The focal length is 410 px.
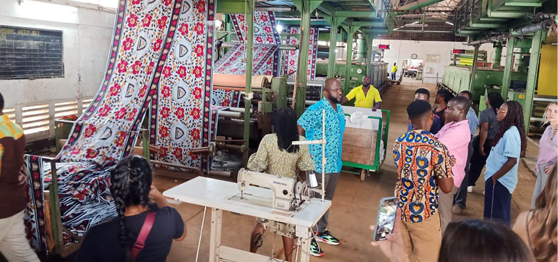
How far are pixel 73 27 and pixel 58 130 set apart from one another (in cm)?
319

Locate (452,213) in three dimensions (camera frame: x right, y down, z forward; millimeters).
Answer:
(2071, 991, 4867)

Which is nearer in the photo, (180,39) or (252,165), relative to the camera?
(252,165)

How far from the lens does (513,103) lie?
3904 millimetres

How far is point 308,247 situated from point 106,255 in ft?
4.23

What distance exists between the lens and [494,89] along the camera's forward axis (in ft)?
36.9

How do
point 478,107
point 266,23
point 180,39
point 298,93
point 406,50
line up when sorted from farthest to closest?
point 406,50 → point 478,107 → point 266,23 → point 298,93 → point 180,39

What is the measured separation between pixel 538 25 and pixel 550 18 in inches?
24.8

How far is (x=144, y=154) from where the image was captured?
4.30 meters

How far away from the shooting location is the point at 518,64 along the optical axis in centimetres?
1098

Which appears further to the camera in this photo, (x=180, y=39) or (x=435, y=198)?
(x=180, y=39)

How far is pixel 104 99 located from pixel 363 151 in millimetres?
3386

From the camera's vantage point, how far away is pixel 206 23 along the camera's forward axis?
539 centimetres

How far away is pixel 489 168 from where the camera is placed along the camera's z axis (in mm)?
3740

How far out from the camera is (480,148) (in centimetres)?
487

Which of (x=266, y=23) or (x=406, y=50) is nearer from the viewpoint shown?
(x=266, y=23)

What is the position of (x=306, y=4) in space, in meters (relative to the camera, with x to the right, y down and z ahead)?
(0.44, -1.99, 6.39)

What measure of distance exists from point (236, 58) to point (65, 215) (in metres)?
4.30

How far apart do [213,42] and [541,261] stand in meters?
4.63

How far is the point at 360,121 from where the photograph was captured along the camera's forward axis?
18.5 feet

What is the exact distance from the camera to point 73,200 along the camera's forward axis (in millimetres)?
3549

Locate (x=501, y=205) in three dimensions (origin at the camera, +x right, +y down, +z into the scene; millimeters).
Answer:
(2021, 682, 3699)

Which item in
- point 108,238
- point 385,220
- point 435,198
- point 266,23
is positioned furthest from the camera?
point 266,23
